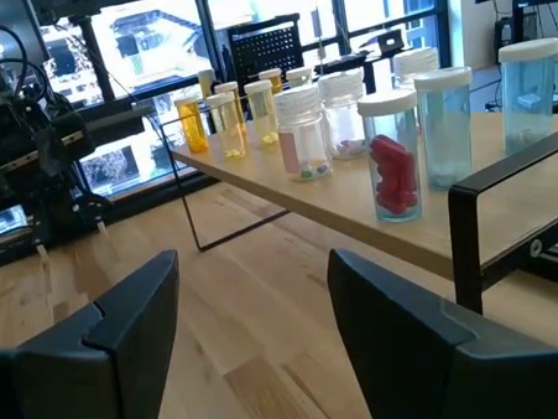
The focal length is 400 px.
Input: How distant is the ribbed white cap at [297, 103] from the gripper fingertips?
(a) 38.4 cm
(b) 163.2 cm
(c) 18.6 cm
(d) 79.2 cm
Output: c
